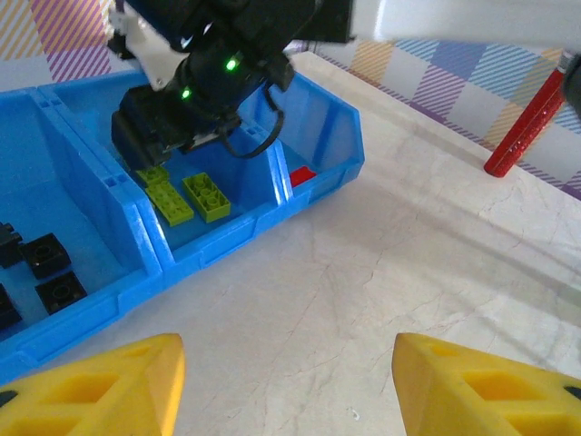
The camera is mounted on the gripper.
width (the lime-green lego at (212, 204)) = 37mm
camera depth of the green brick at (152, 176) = 446mm
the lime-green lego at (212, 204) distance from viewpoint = 418mm
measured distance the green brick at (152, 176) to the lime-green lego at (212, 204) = 94mm
